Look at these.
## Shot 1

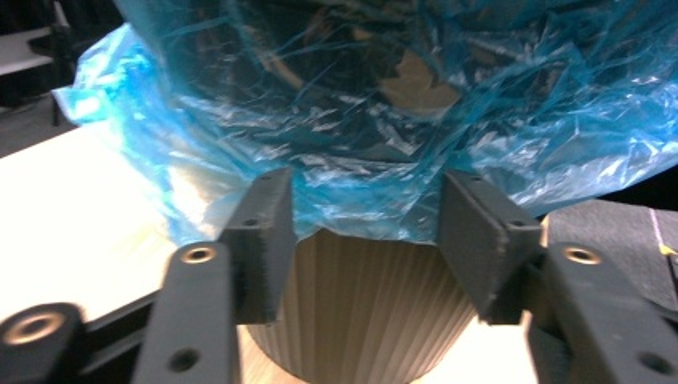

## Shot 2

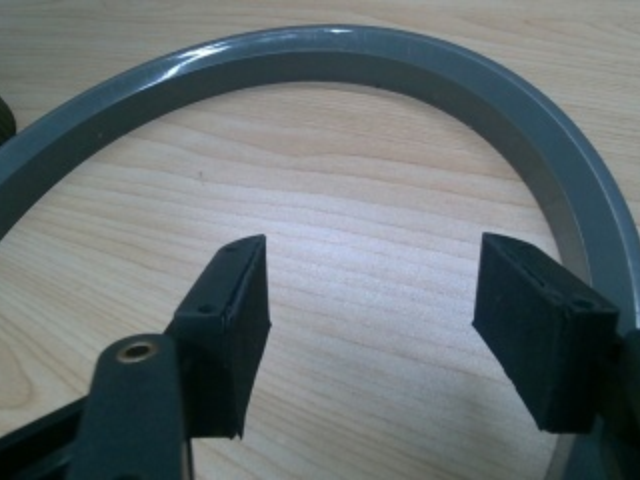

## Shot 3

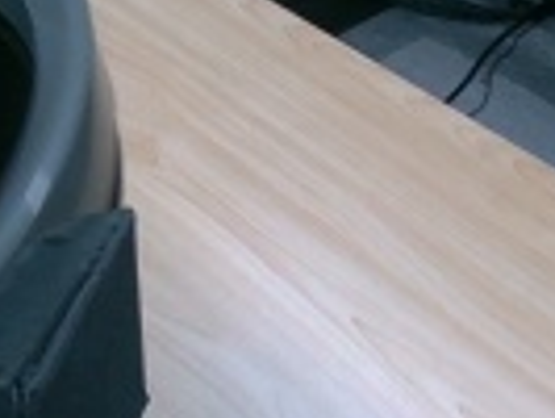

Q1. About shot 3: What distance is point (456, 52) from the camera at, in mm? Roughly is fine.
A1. Approx. 1770 mm.

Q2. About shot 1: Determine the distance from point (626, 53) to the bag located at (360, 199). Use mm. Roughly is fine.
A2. Approx. 97 mm.

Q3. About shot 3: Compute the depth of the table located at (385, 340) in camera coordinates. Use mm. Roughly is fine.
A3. Approx. 481 mm.

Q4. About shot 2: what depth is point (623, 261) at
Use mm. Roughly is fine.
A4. Approx. 112 mm.

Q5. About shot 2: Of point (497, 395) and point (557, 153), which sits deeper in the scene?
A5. Point (557, 153).

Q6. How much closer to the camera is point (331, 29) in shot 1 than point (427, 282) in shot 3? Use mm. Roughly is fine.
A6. 403 mm.

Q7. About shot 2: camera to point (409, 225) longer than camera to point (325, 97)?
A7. Nope.

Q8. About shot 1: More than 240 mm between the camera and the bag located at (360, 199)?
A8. Nope.

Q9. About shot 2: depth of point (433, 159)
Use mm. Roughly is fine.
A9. Approx. 168 mm.

